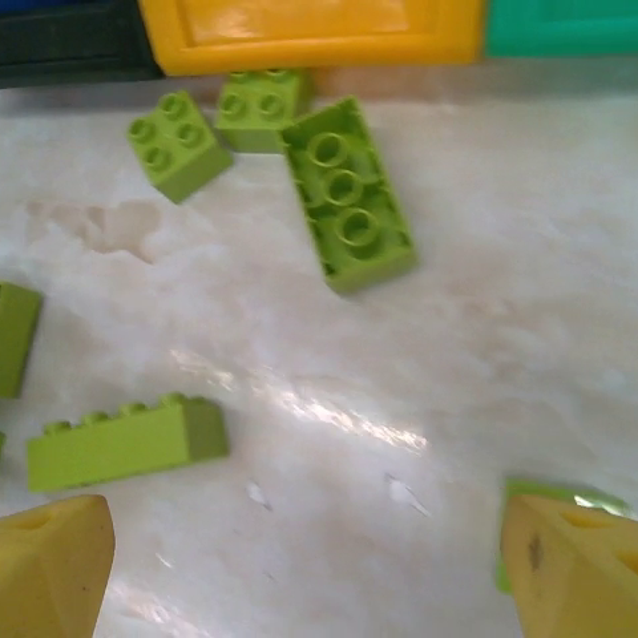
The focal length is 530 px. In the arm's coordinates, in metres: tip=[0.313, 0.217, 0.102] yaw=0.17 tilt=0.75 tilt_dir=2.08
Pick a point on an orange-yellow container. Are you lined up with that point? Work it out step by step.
Orange-yellow container: at (200, 36)
Going straight down, the gripper lands at: (386, 491)
Gap right in the picture ≈ -0.053 m
Gap up in the picture ≈ 0.161 m
Picture right, in the arm's axes = (cos(yaw), sin(yaw)) = (cos(0.17), sin(0.17)) = (0.986, 0.169)
Picture up, in the arm's axes = (-sin(yaw), cos(yaw)) = (-0.169, 0.986)
Move = gap right · picture right + gap up · picture up = -0.053 · (0.986, 0.169) + 0.161 · (-0.169, 0.986) = (-0.079, 0.150) m
Goal = tip + move = (0.313, 0.217) + (-0.079, 0.150) = (0.234, 0.367) m
Length of the move = √((-0.079)² + 0.150²) = 0.170 m
Lined up (within 0.02 m)? 0.170 ≥ 0.02, so no
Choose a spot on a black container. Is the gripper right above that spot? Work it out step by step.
Black container: at (84, 43)
Going straight down, the gripper lands at: (386, 491)
Gap right in the picture ≈ -0.106 m
Gap up in the picture ≈ 0.173 m
Picture right, in the arm's axes = (cos(yaw), sin(yaw)) = (cos(0.17), sin(0.17)) = (0.986, 0.169)
Picture up, in the arm's axes = (-sin(yaw), cos(yaw)) = (-0.169, 0.986)
Move = gap right · picture right + gap up · picture up = -0.106 · (0.986, 0.169) + 0.173 · (-0.169, 0.986) = (-0.134, 0.153) m
Goal = tip + move = (0.313, 0.217) + (-0.134, 0.153) = (0.179, 0.370) m
Length of the move = √((-0.134)² + 0.153²) = 0.203 m
Lined up (within 0.02 m)? 0.203 ≥ 0.02, so no
